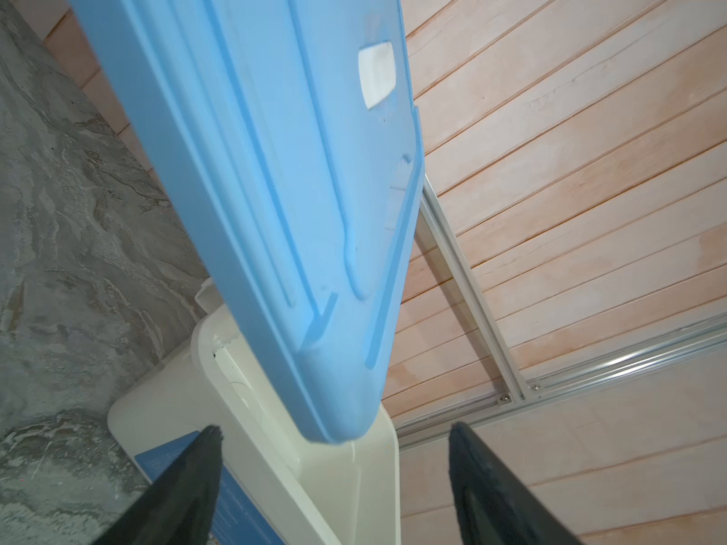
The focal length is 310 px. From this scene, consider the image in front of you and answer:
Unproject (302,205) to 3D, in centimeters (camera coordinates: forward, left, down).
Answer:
(8.5, 1.8, -1.8)

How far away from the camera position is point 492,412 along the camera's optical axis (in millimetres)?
658

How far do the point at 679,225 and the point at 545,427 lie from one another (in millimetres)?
384

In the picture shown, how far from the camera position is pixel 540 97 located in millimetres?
458

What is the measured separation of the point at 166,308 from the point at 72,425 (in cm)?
16.6

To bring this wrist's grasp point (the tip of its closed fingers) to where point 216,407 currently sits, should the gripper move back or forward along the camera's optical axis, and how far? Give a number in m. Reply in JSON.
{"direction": "forward", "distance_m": 0.136}

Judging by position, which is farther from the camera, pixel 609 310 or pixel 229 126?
pixel 609 310

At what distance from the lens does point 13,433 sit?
8.72 inches

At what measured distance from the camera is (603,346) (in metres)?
0.62

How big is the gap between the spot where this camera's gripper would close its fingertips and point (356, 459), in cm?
43.2

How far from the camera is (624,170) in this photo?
500 millimetres

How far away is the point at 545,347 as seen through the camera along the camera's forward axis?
632 millimetres

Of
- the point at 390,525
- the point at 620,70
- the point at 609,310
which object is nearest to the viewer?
the point at 390,525

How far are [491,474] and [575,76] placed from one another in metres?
0.55

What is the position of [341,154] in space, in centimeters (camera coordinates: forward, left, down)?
(11.1, 0.9, -4.1)

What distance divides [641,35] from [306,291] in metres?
0.59

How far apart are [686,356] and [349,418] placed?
732 millimetres

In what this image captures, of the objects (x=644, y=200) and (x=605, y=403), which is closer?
(x=644, y=200)

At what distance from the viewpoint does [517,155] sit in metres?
0.49

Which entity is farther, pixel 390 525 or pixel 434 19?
pixel 434 19

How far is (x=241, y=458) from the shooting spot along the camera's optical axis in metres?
0.24

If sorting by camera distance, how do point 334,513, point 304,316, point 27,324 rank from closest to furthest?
point 304,316, point 27,324, point 334,513

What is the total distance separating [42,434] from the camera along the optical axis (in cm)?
23.6

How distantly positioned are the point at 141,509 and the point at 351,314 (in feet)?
0.25

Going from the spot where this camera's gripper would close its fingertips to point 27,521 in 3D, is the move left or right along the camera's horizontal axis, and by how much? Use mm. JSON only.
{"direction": "left", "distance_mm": 247}

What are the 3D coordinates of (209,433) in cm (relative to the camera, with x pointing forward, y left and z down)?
(8.4, 4.4, 4.3)

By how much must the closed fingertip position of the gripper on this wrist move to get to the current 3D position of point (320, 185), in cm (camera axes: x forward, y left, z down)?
(0.1, 0.4, -7.5)
